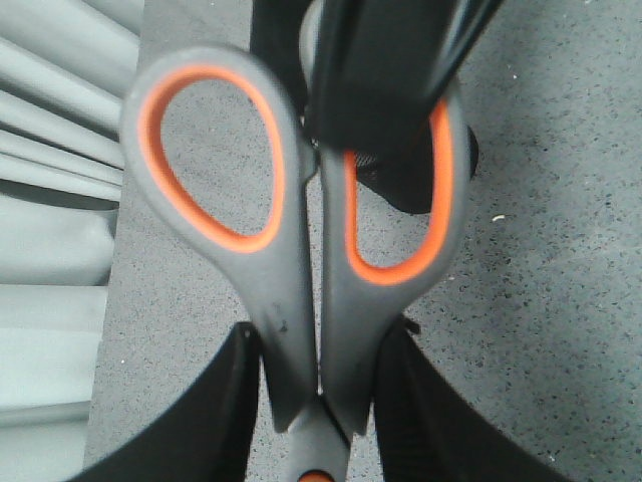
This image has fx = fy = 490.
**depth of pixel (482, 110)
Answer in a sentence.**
I'd estimate 363 mm.

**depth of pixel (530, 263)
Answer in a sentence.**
I'd estimate 312 mm.

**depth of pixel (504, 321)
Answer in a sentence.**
I'd estimate 311 mm.

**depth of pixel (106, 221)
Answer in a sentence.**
I'd estimate 640 mm.

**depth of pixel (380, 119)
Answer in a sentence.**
I'd estimate 96 mm.

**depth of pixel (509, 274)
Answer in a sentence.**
I'd estimate 318 mm.

